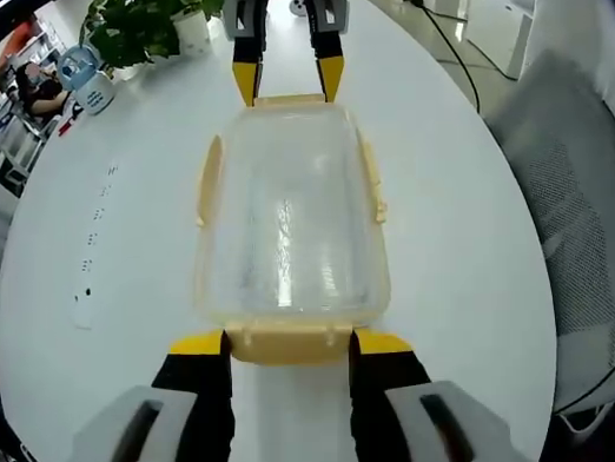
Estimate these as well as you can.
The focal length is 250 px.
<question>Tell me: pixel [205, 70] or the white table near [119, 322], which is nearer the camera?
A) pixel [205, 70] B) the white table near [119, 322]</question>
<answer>B)</answer>
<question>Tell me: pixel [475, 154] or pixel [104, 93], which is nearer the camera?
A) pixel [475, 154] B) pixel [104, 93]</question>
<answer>A)</answer>
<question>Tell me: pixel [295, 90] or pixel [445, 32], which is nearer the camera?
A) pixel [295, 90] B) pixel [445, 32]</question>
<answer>A)</answer>
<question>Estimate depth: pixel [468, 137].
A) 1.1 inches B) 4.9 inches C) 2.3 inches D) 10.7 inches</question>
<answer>D)</answer>
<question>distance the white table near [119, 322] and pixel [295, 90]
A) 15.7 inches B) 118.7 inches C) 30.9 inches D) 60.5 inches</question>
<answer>A)</answer>
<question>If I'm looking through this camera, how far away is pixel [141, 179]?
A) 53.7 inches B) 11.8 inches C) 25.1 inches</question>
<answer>B)</answer>
